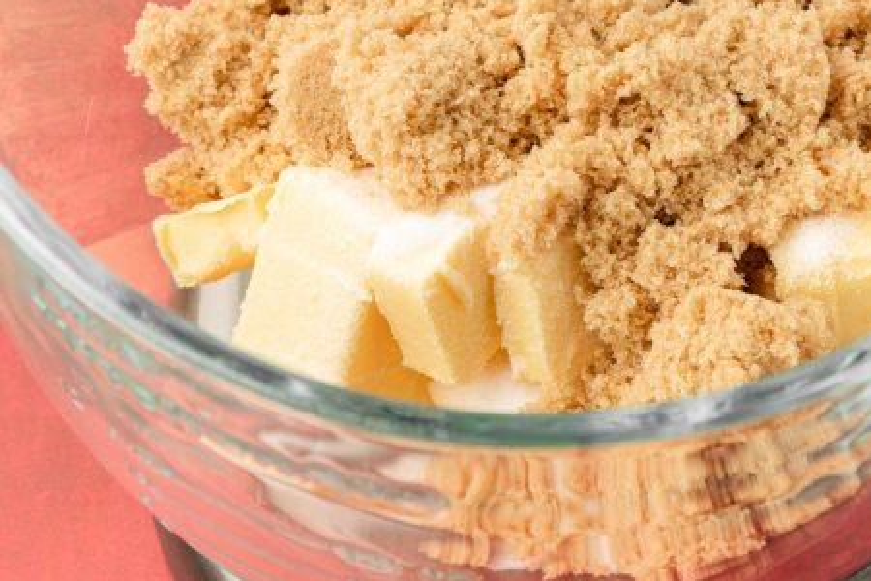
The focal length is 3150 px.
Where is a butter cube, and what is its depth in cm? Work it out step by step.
Position in the image: (324, 285)
Opposite edges: (302, 167), (341, 386)
Size in pixels = sqrt((341 - 302)^2 + (386 - 167)^2) = 222 px
Actual size ≈ 4.2 cm
Depth = focal length * actual size / size in pixels = 3150 * 4.2 / 222 = 59.6 cm
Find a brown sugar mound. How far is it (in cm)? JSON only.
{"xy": [570, 80], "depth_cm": 59.8}
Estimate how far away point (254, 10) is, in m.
0.639
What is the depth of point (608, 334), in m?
0.589
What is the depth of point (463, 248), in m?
0.582
